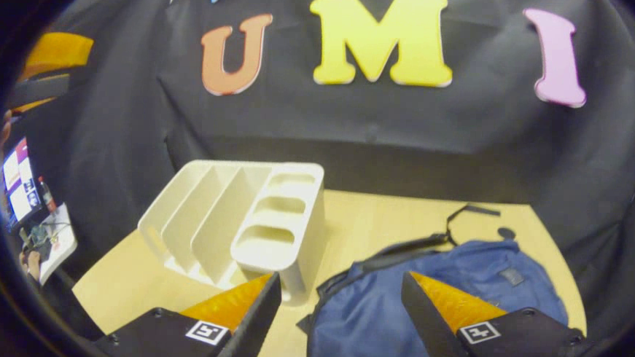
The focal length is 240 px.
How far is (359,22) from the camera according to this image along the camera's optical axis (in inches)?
19.97

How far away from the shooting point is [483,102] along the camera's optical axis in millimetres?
459

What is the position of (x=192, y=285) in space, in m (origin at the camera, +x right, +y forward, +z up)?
(-0.282, 0.425, -0.258)

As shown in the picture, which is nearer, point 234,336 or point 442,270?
point 234,336

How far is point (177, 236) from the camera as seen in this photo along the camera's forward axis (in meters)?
0.431

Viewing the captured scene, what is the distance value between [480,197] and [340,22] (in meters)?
0.695

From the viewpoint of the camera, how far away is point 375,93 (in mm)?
585

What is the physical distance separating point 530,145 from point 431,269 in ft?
1.518

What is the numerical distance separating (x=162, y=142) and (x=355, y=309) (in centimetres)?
105.8

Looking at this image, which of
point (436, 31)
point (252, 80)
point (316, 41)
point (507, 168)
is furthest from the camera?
point (252, 80)

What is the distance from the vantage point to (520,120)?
42.4 centimetres

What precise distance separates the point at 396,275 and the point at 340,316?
0.125 m

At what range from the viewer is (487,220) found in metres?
0.525

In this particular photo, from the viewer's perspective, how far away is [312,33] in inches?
22.57

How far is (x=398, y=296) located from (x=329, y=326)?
0.408ft

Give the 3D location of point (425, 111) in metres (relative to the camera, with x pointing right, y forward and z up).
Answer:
(0.267, 0.543, 0.198)

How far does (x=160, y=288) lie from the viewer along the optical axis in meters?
0.415

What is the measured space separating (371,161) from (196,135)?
2.322ft

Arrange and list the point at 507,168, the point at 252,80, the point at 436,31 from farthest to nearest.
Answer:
the point at 252,80
the point at 507,168
the point at 436,31

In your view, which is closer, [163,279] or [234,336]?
[234,336]

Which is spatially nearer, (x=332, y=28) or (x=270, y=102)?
(x=332, y=28)

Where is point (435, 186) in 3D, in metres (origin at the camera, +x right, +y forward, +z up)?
(0.337, 0.630, -0.022)

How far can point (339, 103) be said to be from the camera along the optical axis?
637 mm
